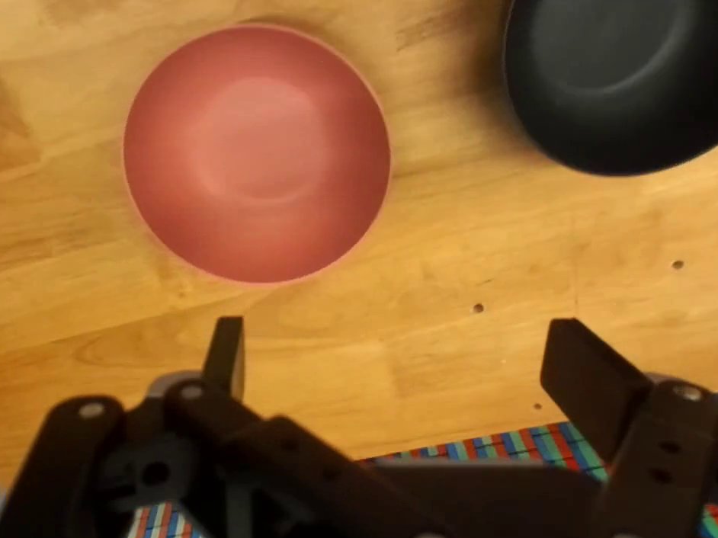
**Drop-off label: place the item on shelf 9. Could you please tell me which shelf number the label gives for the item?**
Shelf 9.

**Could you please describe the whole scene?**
A pink bowl and a black bowl, both apparently empty, sit on a light wooden surface. The dark fingers of a gripper reach in from the bottom of the view. Some colorful patterned material is visible beyond the edge of the wood.

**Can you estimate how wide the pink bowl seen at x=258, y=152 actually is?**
about 17.3 cm

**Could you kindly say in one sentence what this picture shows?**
The picture shows a gripper above a wooden surface with two bowls on it, one pink and one black.

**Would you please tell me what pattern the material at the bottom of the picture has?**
It has a multicolored striped pattern.

